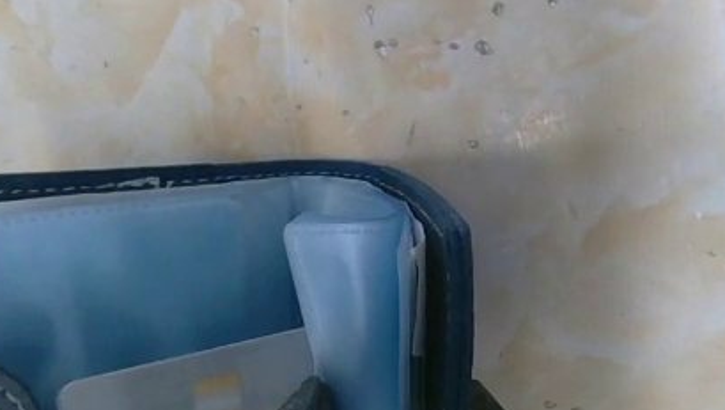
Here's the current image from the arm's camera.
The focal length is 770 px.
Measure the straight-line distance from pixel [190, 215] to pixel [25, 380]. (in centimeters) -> Around 4.0 centimeters, point to point.
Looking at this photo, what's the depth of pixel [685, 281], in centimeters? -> About 14.1 centimeters.
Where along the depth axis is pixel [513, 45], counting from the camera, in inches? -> Roughly 5.8 inches.
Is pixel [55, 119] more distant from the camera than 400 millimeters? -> No
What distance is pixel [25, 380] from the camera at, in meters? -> I'd estimate 0.132 meters.
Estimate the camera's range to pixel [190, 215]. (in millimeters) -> Approximately 141 millimeters.
